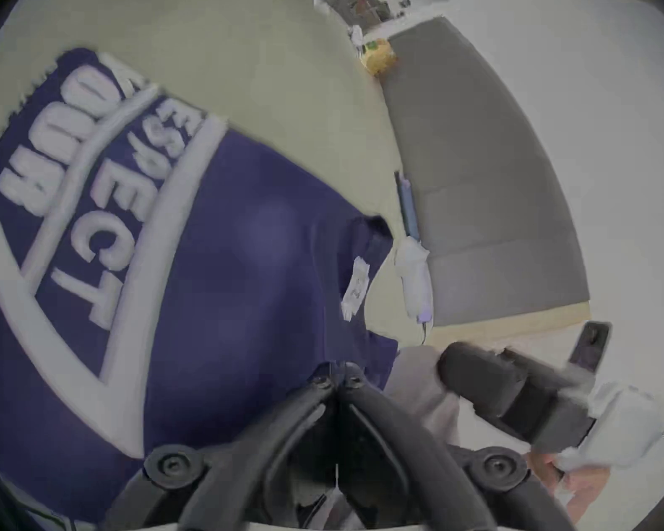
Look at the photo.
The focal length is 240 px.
the spot at (457, 279) distance from viewpoint (millimetres):
481
camera depth of the spot at (428, 185) (millimetres):
542
deeper object, the spot at (220, 132) vs the spot at (211, 295):
spot at (220, 132)
